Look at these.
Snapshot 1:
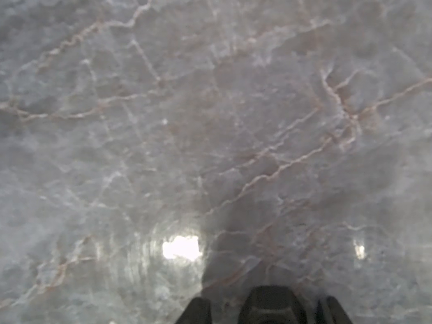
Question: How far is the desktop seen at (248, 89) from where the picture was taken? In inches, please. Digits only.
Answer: 3.1

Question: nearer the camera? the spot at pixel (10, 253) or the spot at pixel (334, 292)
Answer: spot at pixel (334, 292)

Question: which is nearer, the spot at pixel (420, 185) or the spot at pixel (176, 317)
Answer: spot at pixel (420, 185)

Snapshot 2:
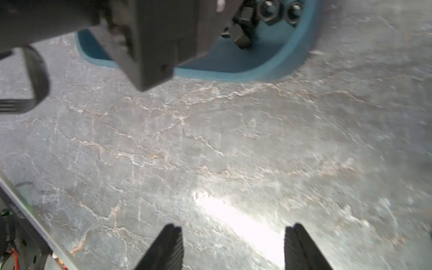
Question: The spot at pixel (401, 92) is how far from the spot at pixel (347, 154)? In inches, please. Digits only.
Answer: 2.1

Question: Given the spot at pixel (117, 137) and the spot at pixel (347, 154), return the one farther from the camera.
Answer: spot at pixel (117, 137)

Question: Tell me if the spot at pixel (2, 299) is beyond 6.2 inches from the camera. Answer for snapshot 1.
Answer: No

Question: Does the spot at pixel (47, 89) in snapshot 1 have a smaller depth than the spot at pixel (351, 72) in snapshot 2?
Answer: Yes

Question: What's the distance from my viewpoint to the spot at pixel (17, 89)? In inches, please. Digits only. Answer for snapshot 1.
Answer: 3.7

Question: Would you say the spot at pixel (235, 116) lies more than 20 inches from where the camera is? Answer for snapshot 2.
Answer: No

